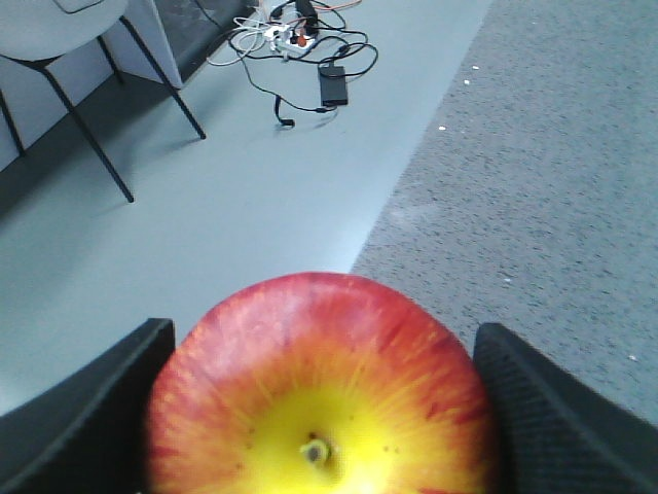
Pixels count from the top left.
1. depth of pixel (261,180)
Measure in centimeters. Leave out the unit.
168.2
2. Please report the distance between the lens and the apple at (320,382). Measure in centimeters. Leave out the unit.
9.2
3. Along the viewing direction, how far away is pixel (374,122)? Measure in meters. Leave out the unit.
1.822
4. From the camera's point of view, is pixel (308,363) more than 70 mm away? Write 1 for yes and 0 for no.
1
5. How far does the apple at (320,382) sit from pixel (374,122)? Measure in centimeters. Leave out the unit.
178.8
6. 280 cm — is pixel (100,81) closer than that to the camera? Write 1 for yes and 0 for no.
1
